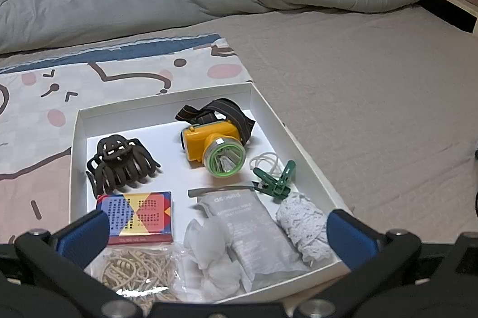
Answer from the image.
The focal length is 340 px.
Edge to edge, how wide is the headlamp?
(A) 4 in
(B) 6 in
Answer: (A) 4 in
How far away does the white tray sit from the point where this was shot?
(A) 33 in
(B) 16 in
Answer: (B) 16 in
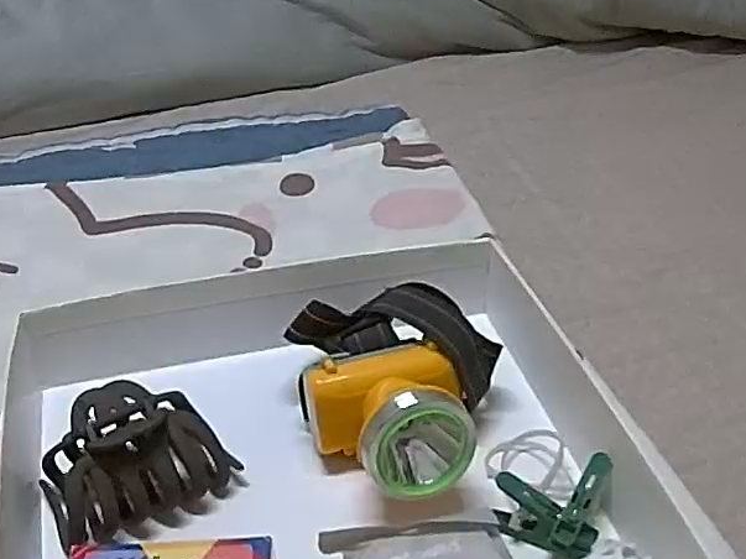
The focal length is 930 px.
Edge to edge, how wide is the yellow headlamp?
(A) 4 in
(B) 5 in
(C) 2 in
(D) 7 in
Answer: (A) 4 in
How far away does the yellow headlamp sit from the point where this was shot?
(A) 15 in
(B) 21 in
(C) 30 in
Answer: (A) 15 in
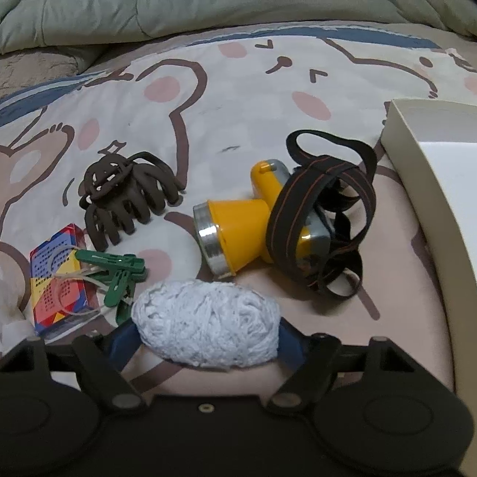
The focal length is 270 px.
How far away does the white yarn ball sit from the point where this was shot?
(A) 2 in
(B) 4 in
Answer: (B) 4 in
